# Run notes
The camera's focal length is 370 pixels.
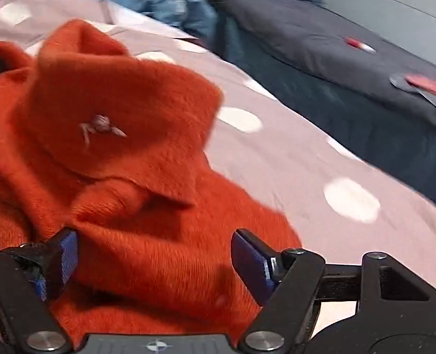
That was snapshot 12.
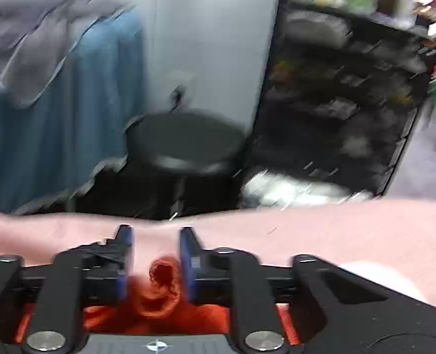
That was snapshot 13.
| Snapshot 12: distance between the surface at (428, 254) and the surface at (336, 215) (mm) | 118 |
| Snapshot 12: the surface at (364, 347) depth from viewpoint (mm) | 58 |
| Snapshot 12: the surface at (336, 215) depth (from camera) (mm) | 393 |
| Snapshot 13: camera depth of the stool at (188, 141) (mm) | 885 |
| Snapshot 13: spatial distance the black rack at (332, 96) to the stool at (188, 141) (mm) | 355 |
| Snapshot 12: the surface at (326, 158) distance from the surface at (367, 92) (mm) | 547 |
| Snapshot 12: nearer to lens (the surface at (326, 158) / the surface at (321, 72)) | surface at (326, 158) |
